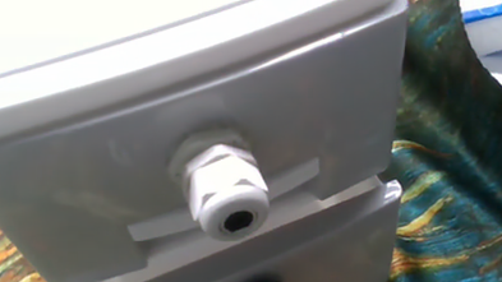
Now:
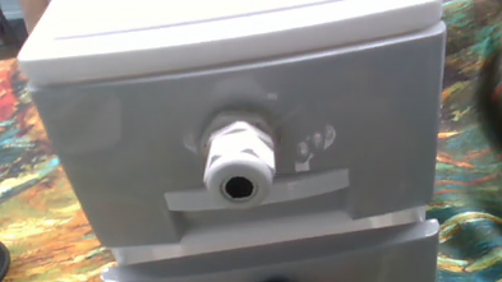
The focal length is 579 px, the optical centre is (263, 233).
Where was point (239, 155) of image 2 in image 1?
[235, 188]
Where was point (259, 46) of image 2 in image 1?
[221, 56]
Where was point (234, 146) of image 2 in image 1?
[224, 178]
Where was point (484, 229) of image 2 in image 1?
[406, 157]
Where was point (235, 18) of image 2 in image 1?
[182, 24]
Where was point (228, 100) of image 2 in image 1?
[195, 122]
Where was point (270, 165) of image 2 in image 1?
[263, 187]
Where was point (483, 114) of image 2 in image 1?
hidden
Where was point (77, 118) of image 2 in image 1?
[16, 176]
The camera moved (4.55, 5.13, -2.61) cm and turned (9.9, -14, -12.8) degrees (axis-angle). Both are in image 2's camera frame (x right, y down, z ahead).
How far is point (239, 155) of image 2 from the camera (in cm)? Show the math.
Match in image 1: (235, 188)
Lens distortion: small
With the camera's turn undone = (235, 188) rotated by (-9.9, 14, 12.8) degrees = (377, 299)
Shift in y = 299 − 155 = 144 px
Pixels from centre = 299 − 233 = 66 px
Depth = (focal length × move down − pixels from centre × move ahead) ÷ shift = (579 × 5.13 − 66 × (-2.61)) ÷ 144 = (2970.27 − (-172.26)) ÷ 144 = 3142.53 ÷ 144 = 21.8 cm
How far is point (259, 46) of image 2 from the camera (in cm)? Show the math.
Match in image 1: (221, 56)
Lens distortion: small
With the camera's turn undone = (221, 56) rotated by (-9.9, 14, 12.8) degrees = (390, 169)
Shift in x = 390 − 259 = 131 px
Pixels from centre = 390 − 263 = 127 px
Depth = (focal length × move right − pixels from centre × move ahead) ÷ shift = (579 × 4.55 − 127 × (-2.61)) ÷ 131 = (2634.45 − (-331.47)) ÷ 131 = 2965.92 ÷ 131 = 22.6 cm
